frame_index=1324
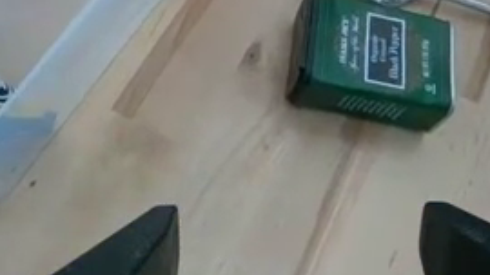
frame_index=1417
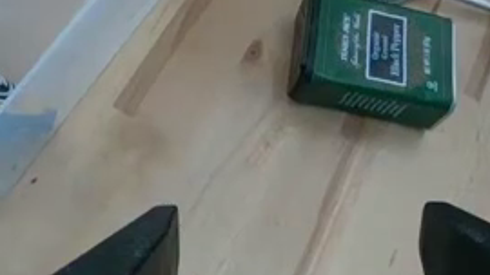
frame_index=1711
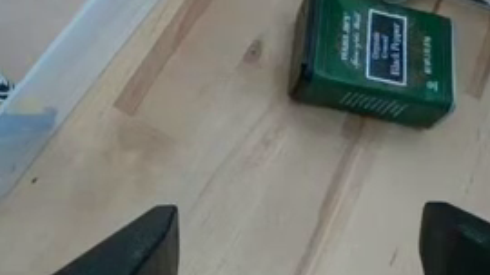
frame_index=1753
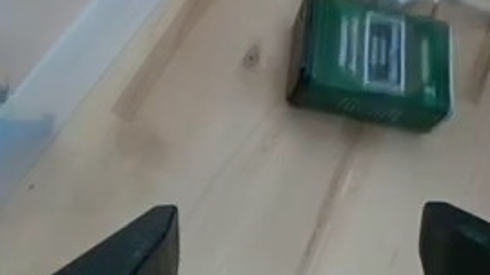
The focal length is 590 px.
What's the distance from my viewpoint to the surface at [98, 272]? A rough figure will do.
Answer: Approximately 8 centimeters.
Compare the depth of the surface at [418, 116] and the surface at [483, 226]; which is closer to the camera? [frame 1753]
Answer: The surface at [483, 226].
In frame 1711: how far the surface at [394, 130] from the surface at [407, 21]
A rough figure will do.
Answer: Approximately 6 centimeters.
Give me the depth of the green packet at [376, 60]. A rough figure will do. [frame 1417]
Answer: Approximately 30 centimeters.
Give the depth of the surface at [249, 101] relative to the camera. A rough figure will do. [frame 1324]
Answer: Approximately 31 centimeters.
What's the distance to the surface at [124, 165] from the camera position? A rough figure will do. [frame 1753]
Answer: Approximately 29 centimeters.
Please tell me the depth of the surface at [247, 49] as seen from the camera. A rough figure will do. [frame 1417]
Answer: Approximately 32 centimeters.
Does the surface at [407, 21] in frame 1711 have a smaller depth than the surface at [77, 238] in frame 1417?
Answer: Nope.
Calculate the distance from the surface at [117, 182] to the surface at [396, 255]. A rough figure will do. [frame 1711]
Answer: Approximately 14 centimeters.
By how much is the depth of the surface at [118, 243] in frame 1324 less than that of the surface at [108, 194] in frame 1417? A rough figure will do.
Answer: 19 centimeters.
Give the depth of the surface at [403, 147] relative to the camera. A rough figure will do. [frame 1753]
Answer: Approximately 32 centimeters.
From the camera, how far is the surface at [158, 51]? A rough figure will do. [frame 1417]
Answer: Approximately 31 centimeters.
